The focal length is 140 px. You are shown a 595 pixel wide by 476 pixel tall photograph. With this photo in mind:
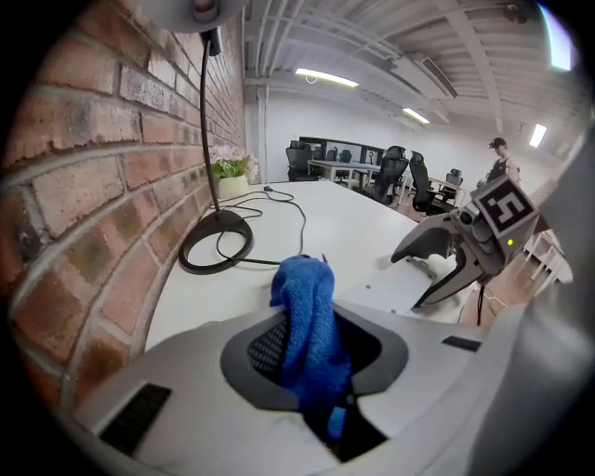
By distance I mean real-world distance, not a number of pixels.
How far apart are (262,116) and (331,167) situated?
7.323 ft

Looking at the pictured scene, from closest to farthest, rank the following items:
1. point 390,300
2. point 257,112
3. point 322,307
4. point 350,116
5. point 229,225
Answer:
point 322,307 → point 390,300 → point 229,225 → point 257,112 → point 350,116

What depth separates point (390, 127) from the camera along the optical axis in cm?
358.0

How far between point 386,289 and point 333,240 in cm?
15.0

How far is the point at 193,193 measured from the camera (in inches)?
12.06

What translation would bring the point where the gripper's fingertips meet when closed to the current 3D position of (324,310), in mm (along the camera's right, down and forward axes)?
(2, -2, -26)

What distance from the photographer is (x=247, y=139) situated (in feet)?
9.318

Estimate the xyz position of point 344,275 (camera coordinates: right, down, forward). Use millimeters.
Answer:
(52, 64, 196)

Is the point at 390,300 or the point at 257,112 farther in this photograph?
the point at 257,112

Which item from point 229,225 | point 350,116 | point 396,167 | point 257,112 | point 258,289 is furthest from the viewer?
point 350,116

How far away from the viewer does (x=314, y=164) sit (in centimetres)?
265.3

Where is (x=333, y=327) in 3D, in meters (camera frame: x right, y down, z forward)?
(0.016, 0.061, 0.079)

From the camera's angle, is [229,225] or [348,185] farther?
[348,185]

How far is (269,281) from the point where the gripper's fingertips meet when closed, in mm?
96

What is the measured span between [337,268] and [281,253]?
95 mm

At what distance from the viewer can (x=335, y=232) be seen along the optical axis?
0.299 m

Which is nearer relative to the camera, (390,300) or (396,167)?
(390,300)

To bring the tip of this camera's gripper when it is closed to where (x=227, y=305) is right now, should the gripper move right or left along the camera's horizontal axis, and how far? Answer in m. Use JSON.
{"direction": "left", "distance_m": 0.106}

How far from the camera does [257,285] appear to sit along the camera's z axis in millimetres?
173

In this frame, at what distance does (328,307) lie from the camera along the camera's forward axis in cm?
8.6

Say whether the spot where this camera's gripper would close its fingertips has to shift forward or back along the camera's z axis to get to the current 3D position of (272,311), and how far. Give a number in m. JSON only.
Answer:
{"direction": "back", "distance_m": 0.028}

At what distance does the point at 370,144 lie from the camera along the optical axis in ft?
12.225

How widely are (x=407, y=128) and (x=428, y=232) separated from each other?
19.905ft

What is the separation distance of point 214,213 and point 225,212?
3.1 cm

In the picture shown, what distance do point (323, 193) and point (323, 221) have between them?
0.258 metres

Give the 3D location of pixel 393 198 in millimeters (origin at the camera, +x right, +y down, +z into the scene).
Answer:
(1228, -484, 1830)

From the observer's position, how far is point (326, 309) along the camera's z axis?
0.277ft
